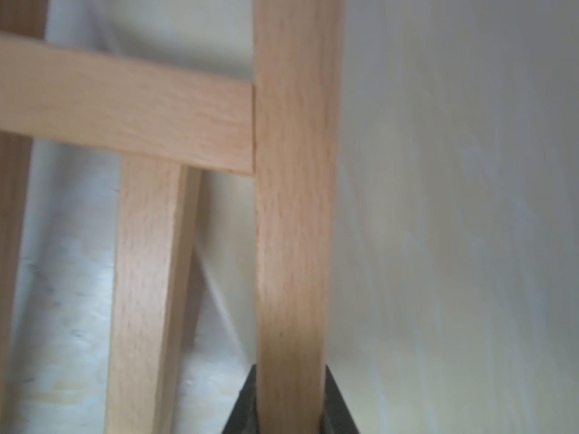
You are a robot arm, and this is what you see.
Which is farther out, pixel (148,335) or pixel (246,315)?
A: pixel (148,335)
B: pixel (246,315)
B: pixel (246,315)
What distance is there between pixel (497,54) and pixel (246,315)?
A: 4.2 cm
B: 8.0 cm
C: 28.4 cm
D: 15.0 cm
D: 15.0 cm
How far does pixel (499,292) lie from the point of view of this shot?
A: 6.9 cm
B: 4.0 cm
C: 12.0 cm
C: 12.0 cm
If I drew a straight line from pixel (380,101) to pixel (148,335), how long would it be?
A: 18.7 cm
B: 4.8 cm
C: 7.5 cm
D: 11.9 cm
D: 11.9 cm
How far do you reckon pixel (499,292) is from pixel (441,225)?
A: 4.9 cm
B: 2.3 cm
A: 4.9 cm
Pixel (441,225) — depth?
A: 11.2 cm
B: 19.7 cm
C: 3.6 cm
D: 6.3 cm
A: 11.2 cm
